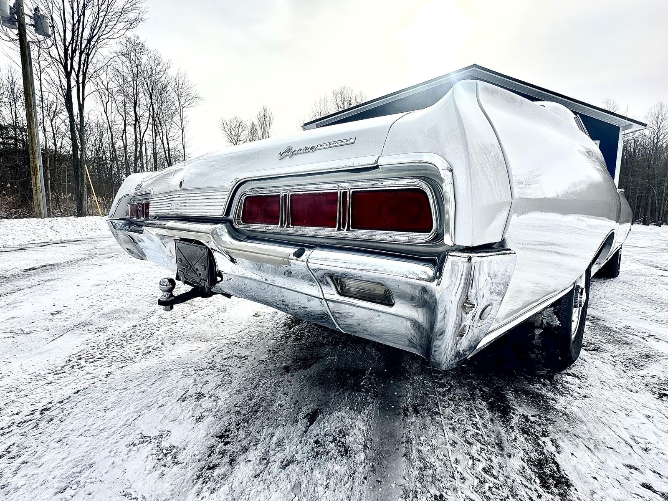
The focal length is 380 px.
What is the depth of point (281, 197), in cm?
265.5
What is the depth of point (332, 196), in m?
2.486
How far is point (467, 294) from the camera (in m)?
2.170
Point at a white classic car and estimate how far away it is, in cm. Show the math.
Pixel: (397, 224)
Endpoints: (112, 228), (629, 220)
Size in the image = √((629 − 112)² + (228 − 220)²) = 517 px
Physical size ≈ 336.1 cm
Depth = focal length × physical size ÷ size in the image = 380 × 336.1 ÷ 517 = 247.0 cm
